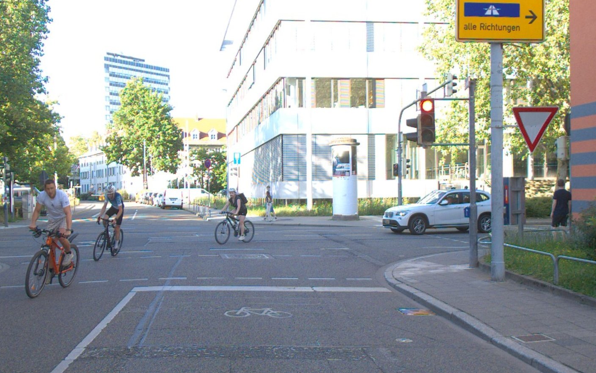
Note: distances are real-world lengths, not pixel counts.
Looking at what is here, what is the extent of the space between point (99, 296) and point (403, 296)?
4.75 metres

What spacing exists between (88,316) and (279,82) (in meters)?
40.6

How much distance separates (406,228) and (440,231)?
4.18 ft

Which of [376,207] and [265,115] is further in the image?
[265,115]

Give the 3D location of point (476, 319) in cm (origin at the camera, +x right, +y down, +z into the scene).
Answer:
(219, 156, 848)

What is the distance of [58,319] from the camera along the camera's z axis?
8.47 metres

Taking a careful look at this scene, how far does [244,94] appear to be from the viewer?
7198cm

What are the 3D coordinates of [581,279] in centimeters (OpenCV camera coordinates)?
(403, 126, 990)

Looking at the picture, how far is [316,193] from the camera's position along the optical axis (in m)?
47.4

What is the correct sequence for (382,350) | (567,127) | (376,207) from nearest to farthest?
(382,350) → (567,127) → (376,207)

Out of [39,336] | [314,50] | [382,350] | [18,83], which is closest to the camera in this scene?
[382,350]

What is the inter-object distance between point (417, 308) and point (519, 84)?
35.4 metres

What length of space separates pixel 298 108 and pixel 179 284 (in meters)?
36.5

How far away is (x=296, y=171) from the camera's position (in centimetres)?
4733

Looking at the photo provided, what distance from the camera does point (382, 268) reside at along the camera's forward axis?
14.4 metres

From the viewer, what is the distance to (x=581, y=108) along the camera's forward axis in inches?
681

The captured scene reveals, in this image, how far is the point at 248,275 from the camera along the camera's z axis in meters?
12.8

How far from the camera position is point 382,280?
500 inches

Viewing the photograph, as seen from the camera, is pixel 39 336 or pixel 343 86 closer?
pixel 39 336

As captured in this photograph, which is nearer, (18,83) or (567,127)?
(567,127)

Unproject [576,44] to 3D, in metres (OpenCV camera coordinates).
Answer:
(6.98, -3.39, 17.50)

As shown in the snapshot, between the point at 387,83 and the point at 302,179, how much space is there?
352 inches

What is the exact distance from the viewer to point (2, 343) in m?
7.24
